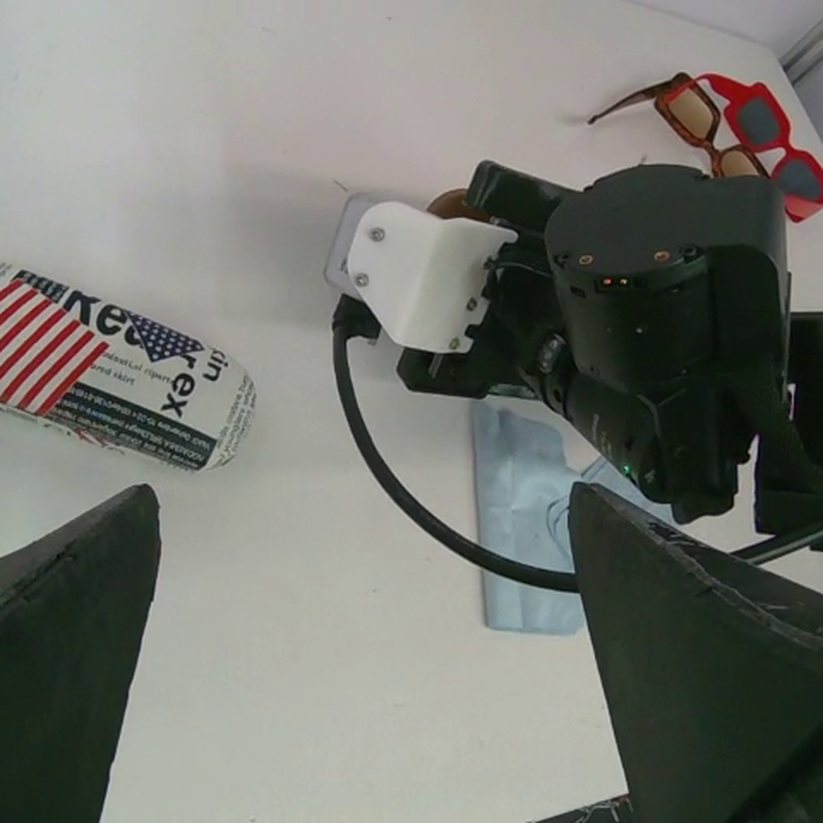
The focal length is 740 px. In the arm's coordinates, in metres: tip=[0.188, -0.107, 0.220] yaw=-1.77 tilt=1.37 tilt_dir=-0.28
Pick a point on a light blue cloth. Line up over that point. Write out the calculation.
Light blue cloth: pixel (522, 472)
Going straight down, the gripper lands at: (175, 662)
Gap right in the image ≈ 0.190 m
Gap up in the image ≈ 0.121 m
Image right, in the arm's axes = (cos(yaw), sin(yaw)) = (cos(-1.77), sin(-1.77)) = (-0.198, -0.980)
Image up, in the arm's axes = (-sin(yaw), cos(yaw)) = (0.980, -0.198)
Move = gap right × image right + gap up × image up = 0.190 × (-0.198, -0.980) + 0.121 × (0.980, -0.198) = (0.081, -0.210) m
New position = tip + move = (0.188, -0.107) + (0.081, -0.210) = (0.269, -0.317) m
Length of the move = √(0.081² + (-0.210)²) = 0.225 m
Already lined up (within 0.02 m)? 0.225 ≥ 0.02, so no
